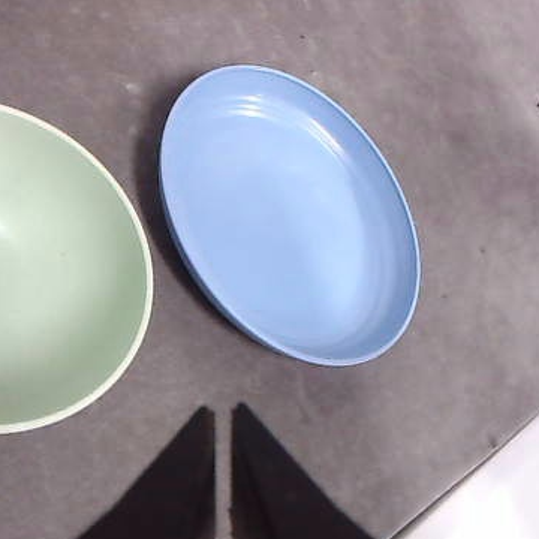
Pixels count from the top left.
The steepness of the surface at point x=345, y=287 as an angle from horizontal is 7°.
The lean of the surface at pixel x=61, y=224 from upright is 42°.
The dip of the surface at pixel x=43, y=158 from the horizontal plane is 62°.
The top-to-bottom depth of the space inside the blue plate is 2.1 centimeters.
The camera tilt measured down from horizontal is 45°.
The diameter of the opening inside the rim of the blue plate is 19.0 centimeters.
